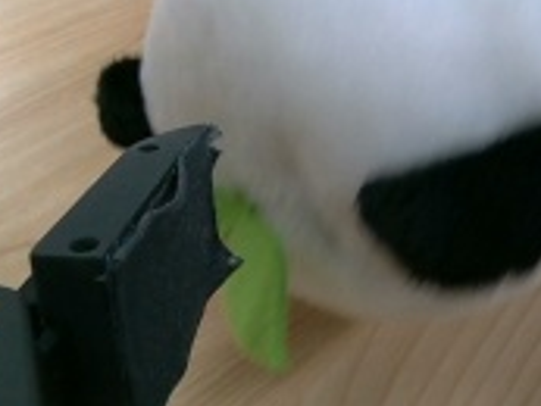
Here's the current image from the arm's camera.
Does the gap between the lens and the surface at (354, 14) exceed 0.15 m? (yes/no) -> No
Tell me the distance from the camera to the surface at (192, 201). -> 0.093 m or so.
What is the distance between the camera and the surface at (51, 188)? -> Roughly 0.225 m.
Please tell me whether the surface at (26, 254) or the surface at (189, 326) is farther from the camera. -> The surface at (26, 254), by depth.
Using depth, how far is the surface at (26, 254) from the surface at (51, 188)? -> I get 0.026 m.
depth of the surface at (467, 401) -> 0.190 m.
